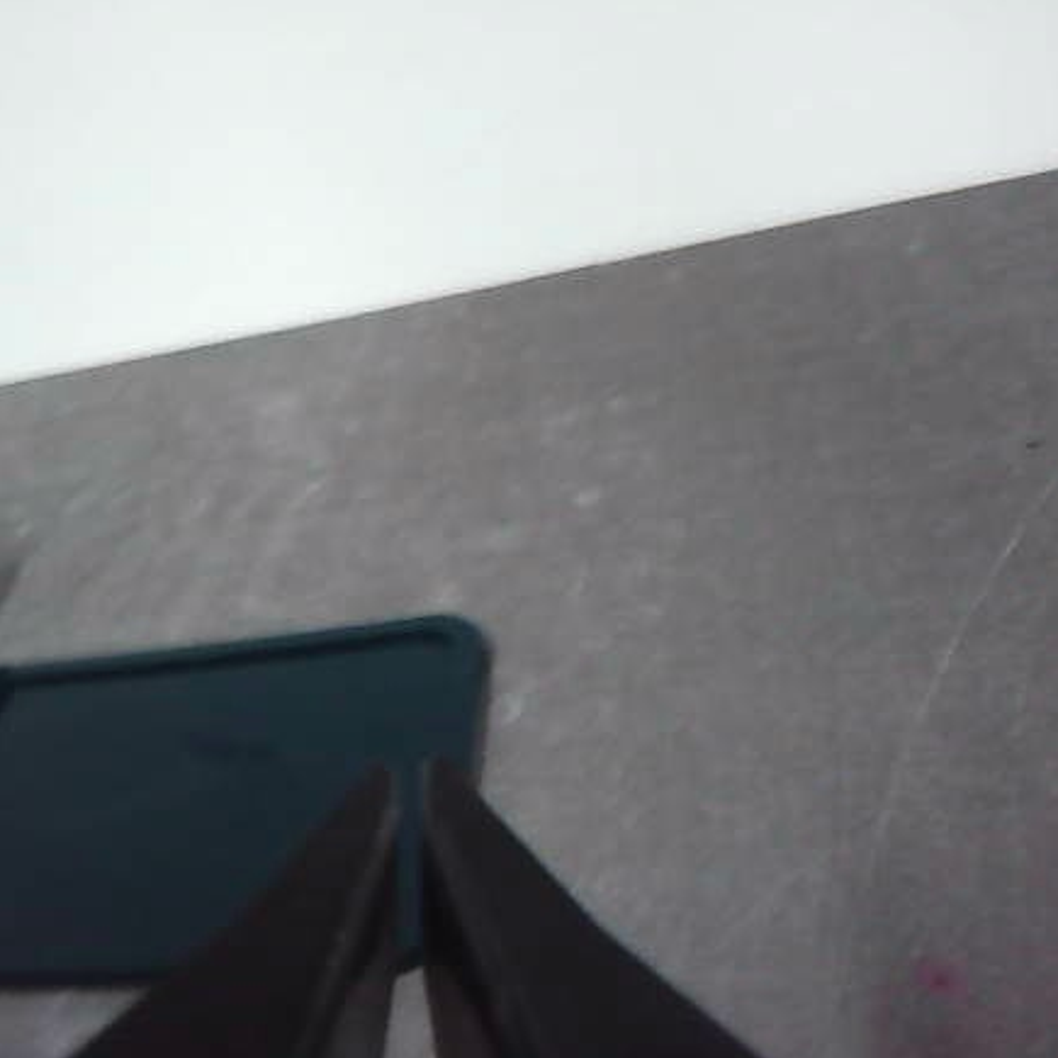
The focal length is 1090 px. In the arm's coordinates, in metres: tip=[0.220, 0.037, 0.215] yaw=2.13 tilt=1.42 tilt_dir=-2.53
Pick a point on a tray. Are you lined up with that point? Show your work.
Tray: pixel (144, 806)
Where the gripper would land, going straight down: below the image
Gap right in the image ≈ -0.161 m
Gap up in the image ≈ 0.218 m
Image right, in the arm's axes = (cos(yaw), sin(yaw)) = (cos(2.13), sin(2.13)) = (-0.531, 0.848)
Image up, in the arm's axes = (-sin(yaw), cos(yaw)) = (-0.848, -0.531)
Move = gap right × image right + gap up × image up = -0.161 × (-0.531, 0.848) + 0.218 × (-0.848, -0.531) = (-0.099, -0.252) m
Goal = tip + move = (0.220, 0.037) + (-0.099, -0.252) = (0.121, -0.215) m
Distance to move = √((-0.099)² + (-0.252)²) = 0.271 m
Lined up (within 0.02 m)? 0.271 ≥ 0.02, so no
